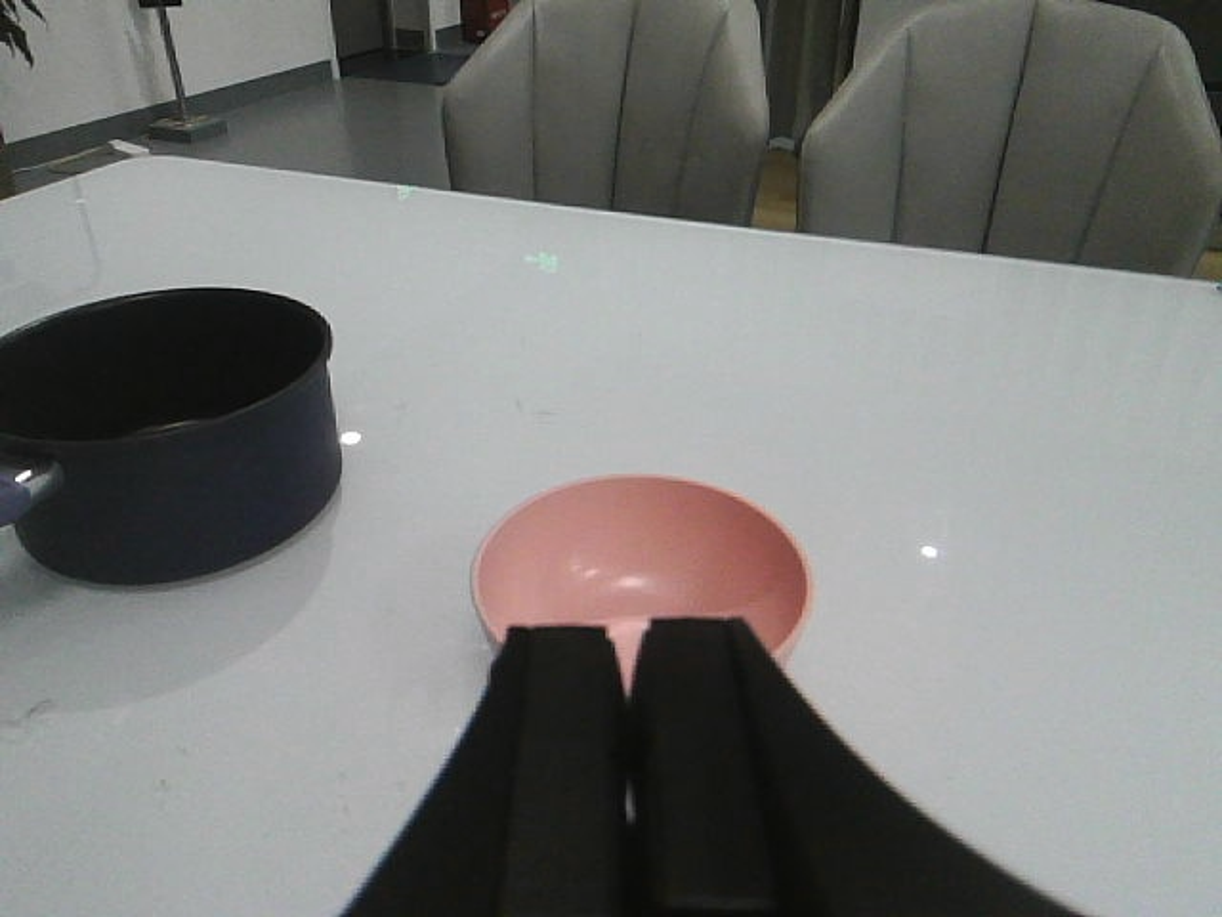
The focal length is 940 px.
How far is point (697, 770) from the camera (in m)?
0.092
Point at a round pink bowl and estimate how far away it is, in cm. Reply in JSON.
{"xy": [621, 553], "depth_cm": 42.4}
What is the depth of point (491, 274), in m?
0.793
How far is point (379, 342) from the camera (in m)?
0.675
